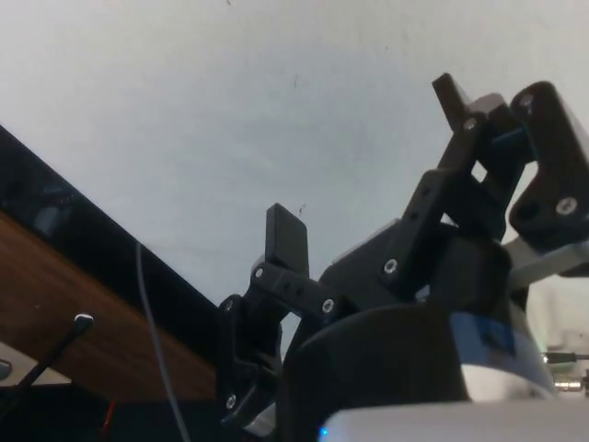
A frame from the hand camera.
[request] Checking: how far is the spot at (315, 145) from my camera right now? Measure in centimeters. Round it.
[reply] Depth: 53 cm.
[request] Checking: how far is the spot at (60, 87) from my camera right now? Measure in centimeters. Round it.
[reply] Depth: 52 cm.
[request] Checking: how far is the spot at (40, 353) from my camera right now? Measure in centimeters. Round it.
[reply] Depth: 113 cm.
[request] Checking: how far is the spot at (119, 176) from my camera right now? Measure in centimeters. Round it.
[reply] Depth: 61 cm.
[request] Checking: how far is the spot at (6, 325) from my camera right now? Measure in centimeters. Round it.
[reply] Depth: 104 cm.
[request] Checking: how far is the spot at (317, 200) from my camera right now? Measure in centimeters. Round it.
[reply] Depth: 60 cm.
